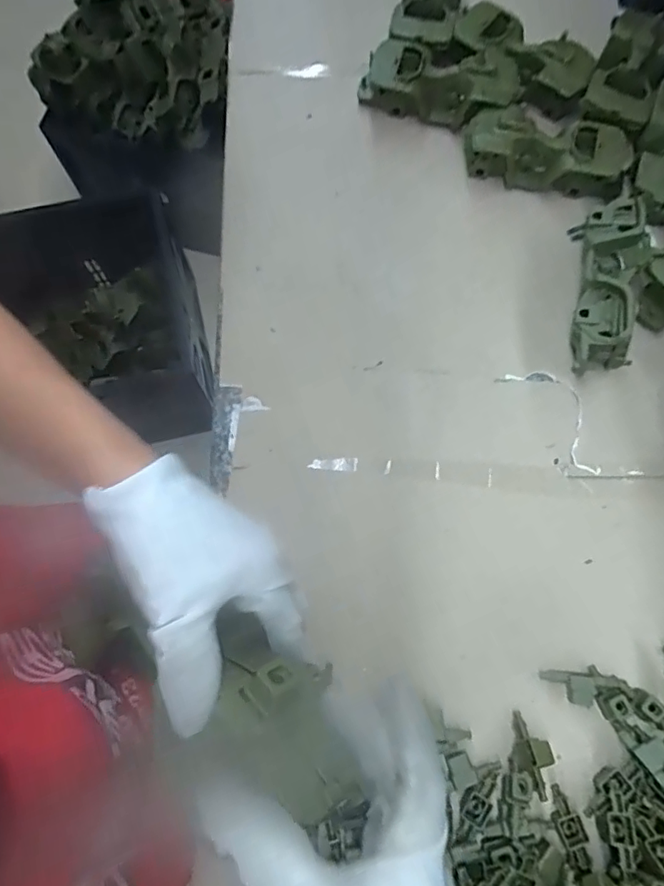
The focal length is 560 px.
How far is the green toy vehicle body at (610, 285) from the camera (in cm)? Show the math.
Edge pixels: (610, 201), (612, 369)
Real span ≈ 17.8 cm
Apparent span = √((612 - 610)² + (369 - 201)²) = 168 px
Depth = focal length · real span / apparent span = 560 · 17.8 / 168 = 59.3 cm
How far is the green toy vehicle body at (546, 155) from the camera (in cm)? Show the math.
Edge pixels: (463, 132), (633, 166)
Real span ≈ 20.2 cm
Apparent span = √((633 - 463)² + (166 - 132)²) = 173 px
Depth = focal length · real span / apparent span = 560 · 20.2 / 173 = 65.4 cm
